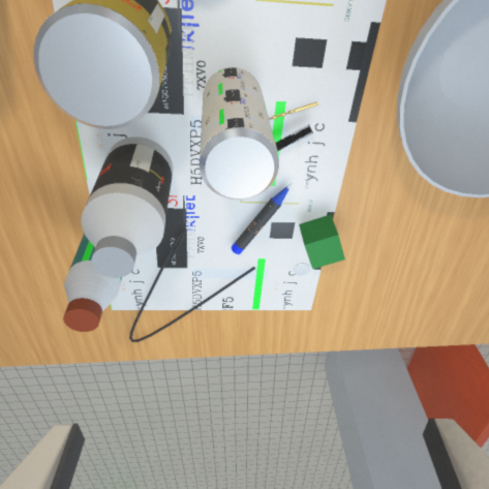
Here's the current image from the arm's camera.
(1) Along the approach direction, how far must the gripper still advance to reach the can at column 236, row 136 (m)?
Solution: 0.180 metres
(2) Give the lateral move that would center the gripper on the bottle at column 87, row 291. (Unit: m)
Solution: 0.143 metres left
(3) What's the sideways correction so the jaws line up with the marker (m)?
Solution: 0.013 metres right
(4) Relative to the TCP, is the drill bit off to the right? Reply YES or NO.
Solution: YES
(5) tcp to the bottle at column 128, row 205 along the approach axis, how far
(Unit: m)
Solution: 0.206 metres
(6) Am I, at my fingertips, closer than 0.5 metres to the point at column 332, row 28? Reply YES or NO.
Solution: YES
